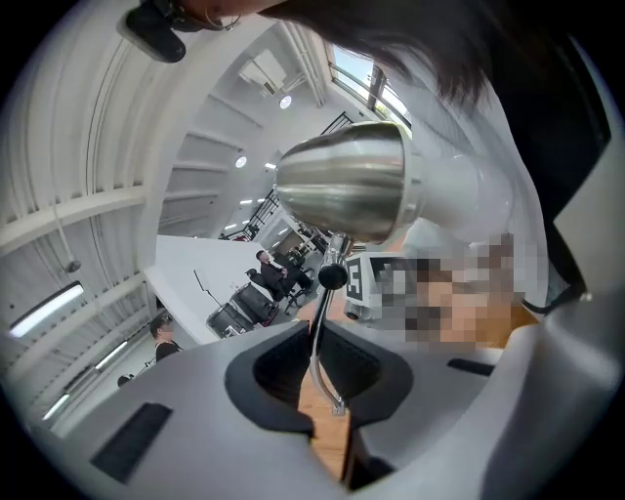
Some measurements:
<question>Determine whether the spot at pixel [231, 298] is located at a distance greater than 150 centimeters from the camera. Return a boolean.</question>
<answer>true</answer>
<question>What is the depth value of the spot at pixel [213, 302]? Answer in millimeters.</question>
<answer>2927 millimeters</answer>
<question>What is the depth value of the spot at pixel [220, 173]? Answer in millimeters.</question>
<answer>6583 millimeters</answer>
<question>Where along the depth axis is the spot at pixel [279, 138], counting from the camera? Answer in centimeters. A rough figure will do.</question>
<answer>636 centimeters</answer>
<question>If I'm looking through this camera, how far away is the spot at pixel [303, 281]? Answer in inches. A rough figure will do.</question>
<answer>126 inches</answer>
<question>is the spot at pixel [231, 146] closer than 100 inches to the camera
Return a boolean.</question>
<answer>false</answer>
